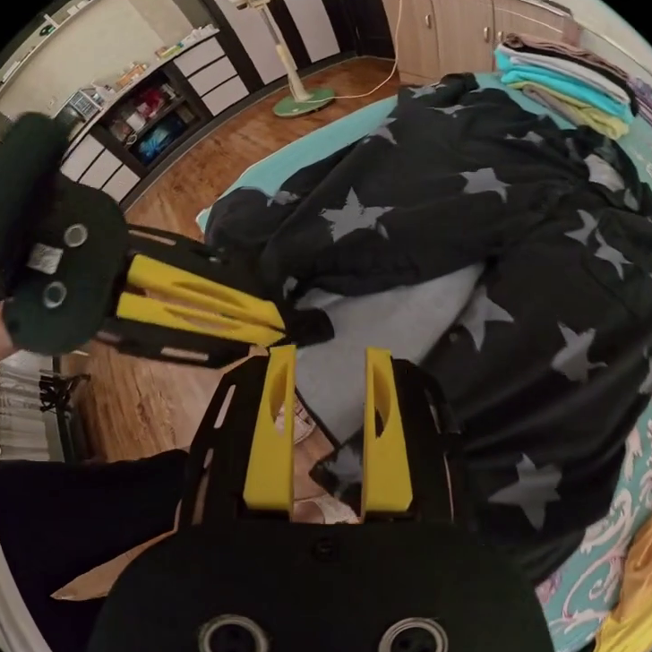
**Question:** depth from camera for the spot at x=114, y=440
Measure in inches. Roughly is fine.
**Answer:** Roughly 44 in from the viewpoint.

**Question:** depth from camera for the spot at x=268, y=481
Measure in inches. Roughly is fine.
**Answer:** Roughly 2 in from the viewpoint.

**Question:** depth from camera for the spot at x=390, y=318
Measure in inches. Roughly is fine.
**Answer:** Roughly 10 in from the viewpoint.

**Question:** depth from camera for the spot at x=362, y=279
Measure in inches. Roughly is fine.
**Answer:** Roughly 10 in from the viewpoint.

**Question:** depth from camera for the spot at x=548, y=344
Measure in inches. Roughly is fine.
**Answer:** Roughly 8 in from the viewpoint.

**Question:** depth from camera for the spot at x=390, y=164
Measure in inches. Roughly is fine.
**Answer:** Roughly 13 in from the viewpoint.

